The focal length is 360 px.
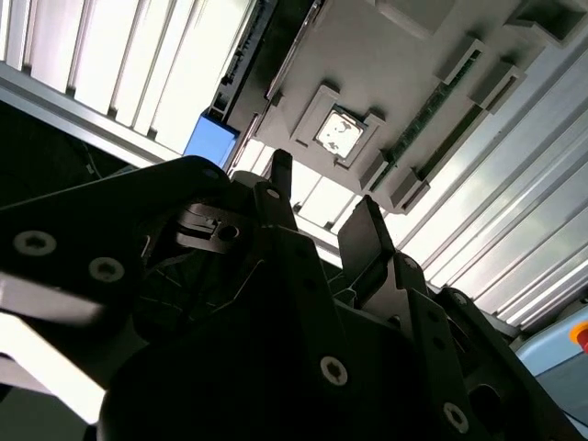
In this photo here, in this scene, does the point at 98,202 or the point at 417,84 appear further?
the point at 417,84

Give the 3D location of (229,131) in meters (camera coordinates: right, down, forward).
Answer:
(-0.031, -0.042, 0.175)

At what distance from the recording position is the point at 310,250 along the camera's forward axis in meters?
0.092

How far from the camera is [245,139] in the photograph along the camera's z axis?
18.2 cm

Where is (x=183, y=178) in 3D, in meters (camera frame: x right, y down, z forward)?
(-0.030, -0.011, 0.099)

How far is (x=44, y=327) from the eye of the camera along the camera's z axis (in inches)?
2.44

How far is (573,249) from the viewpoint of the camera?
1.252 feet

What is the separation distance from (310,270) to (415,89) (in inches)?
10.50

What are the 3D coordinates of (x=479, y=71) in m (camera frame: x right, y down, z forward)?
(0.150, -0.119, 0.289)

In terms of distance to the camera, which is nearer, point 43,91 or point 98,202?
point 98,202

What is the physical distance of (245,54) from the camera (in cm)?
16.1

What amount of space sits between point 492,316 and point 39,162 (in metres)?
1.475

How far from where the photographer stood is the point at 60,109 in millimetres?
341

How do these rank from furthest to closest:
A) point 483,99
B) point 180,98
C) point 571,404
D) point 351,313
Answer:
point 571,404
point 180,98
point 483,99
point 351,313

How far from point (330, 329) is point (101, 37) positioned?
1.111ft

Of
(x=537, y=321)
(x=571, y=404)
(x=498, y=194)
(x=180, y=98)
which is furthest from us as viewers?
(x=571, y=404)

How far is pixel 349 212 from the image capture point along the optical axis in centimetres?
38.1

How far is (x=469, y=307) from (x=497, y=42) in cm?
25.4

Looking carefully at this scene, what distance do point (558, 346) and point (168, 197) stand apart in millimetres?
487

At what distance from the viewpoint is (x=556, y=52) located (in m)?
0.288

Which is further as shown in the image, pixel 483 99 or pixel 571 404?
pixel 571 404

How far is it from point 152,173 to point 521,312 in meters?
0.476

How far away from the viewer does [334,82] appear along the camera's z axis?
0.303m
